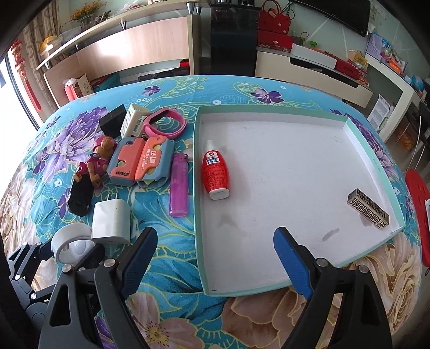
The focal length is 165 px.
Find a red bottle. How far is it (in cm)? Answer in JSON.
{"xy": [214, 172], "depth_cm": 16.7}
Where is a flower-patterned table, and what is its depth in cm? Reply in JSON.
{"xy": [241, 91], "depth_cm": 29.0}
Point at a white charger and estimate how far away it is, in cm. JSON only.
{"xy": [112, 222], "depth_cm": 13.4}
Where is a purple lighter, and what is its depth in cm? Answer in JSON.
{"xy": [178, 185], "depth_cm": 17.6}
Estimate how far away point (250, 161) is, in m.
0.199
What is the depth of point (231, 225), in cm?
15.7
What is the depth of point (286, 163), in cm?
19.7
